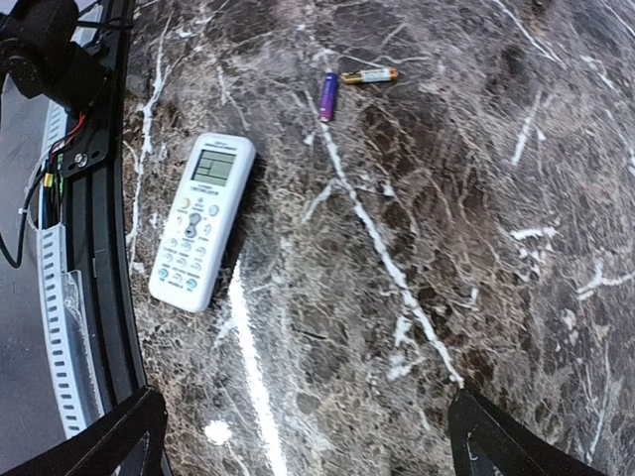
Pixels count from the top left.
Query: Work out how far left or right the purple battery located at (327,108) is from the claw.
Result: Laterally, the purple battery located at (327,108) lies away from the gripper tips by 1.4 cm right.
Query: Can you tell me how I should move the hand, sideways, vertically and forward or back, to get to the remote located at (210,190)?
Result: I can touch the remote located at (210,190) with my fingertips by moving 7.1 cm left, 1.7 cm up and 16.4 cm forward.
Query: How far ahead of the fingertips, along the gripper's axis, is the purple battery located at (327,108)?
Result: Measured along the approach axis, the fingertips are short of the purple battery located at (327,108) by 20.3 cm.
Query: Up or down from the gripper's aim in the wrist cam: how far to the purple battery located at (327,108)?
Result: To line the gripper up with the purple battery located at (327,108) in its own frame, it must move 7.1 cm up.
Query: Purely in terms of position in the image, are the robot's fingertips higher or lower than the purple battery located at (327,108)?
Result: The robot's fingertips are lower in the image.
